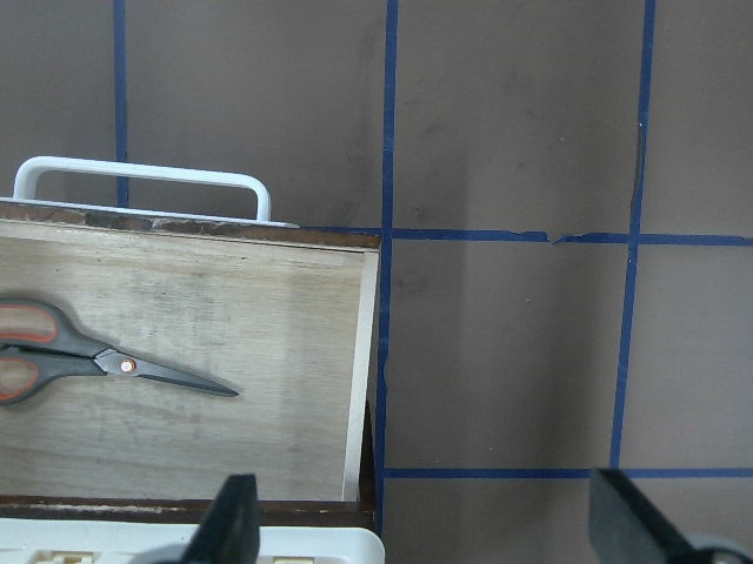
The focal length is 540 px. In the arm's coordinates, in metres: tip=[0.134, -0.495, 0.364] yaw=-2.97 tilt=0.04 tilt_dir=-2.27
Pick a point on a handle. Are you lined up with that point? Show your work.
Handle: at (32, 323)
Where the gripper would land: (382, 316)
Offset right in the picture ~ -0.251 m
Offset up in the picture ~ 0.017 m
Picture right, in the arm's axes = (cos(yaw), sin(yaw)) = (cos(-2.97), sin(-2.97)) = (-0.985, -0.171)
Picture up, in the arm's axes = (-sin(yaw), cos(yaw)) = (0.171, -0.985)
Move = offset right * picture right + offset up * picture up = -0.251 * (-0.985, -0.171) + 0.017 * (0.171, -0.985) = (0.250, 0.026) m
Goal = tip + move = (0.134, -0.495) + (0.250, 0.026) = (0.384, -0.469) m
Length of the move = sqrt(0.250**2 + 0.026**2) = 0.251 m
Lined up (within 0.02 m)? 0.251 >= 0.02, so no
